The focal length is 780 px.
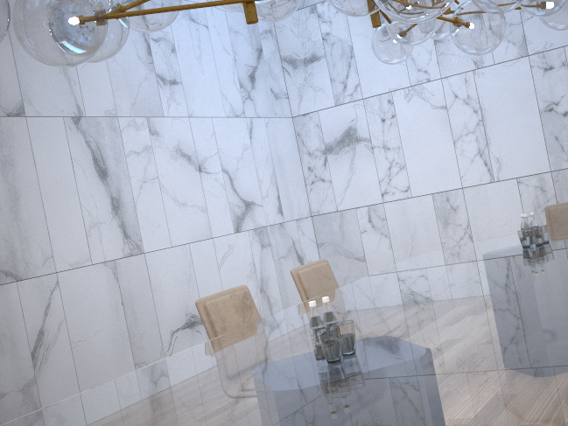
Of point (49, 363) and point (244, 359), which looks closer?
point (244, 359)

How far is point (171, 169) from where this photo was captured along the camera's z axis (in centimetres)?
761

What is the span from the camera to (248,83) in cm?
894

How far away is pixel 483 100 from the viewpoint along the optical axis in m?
8.32

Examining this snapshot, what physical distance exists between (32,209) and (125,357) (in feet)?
4.90

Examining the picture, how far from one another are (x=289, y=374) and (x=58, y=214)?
13.7 feet

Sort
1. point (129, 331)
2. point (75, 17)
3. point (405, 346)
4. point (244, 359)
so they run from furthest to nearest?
1. point (129, 331)
2. point (244, 359)
3. point (405, 346)
4. point (75, 17)

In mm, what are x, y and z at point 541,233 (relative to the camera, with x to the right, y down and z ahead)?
(1699, 134, 5015)

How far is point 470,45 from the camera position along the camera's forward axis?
3.80 meters

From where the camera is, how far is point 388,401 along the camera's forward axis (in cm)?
207

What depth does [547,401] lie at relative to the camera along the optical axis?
5.79ft

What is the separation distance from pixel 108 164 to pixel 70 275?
3.53 feet

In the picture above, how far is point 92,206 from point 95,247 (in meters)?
0.35

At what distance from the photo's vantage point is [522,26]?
8.02 m

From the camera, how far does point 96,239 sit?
667 centimetres

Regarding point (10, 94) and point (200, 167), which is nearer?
point (10, 94)

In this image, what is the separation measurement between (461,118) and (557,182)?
49.9 inches

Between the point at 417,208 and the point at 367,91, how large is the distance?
1498mm

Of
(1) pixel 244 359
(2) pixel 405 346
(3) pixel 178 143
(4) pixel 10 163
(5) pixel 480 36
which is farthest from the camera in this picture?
(3) pixel 178 143

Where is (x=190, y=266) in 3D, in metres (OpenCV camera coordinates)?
(-0.90, 0.51, 7.60)

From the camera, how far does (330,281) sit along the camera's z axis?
5461 millimetres

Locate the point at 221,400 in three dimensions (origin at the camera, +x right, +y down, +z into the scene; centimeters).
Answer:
(-20, 59, 250)

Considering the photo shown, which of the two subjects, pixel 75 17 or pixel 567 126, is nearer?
pixel 75 17
